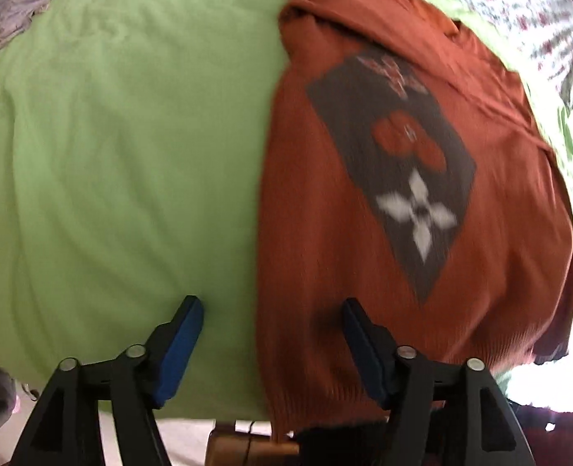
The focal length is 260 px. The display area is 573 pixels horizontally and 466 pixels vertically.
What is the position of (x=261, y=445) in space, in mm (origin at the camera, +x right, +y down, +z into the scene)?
(-39, 395, 355)

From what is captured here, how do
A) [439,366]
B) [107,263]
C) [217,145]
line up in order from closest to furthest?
[439,366], [107,263], [217,145]

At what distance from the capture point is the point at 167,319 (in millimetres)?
102

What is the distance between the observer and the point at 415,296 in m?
0.128

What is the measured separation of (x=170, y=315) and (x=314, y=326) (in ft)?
0.216

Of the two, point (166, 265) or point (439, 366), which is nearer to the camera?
point (439, 366)

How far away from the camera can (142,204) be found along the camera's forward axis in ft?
0.356

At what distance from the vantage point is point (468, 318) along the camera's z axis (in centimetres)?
13.1

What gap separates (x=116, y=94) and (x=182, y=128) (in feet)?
0.185

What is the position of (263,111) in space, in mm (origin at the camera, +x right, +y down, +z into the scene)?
(-12, -69, 133)

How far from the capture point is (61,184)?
9.6 cm

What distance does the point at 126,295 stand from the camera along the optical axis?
0.099 meters

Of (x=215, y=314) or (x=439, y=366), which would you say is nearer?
(x=439, y=366)

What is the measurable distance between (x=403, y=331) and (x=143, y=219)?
0.477 ft

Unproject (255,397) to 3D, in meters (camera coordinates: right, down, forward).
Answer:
(-0.014, 0.081, 0.107)

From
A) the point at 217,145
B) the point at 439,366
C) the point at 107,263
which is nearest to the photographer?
the point at 439,366

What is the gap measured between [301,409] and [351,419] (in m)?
0.033

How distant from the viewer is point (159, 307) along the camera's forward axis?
10.2 centimetres

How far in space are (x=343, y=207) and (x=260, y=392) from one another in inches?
3.99

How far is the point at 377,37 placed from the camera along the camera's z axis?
6.90 inches

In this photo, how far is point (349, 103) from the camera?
0.474ft

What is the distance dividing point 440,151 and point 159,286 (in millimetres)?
200
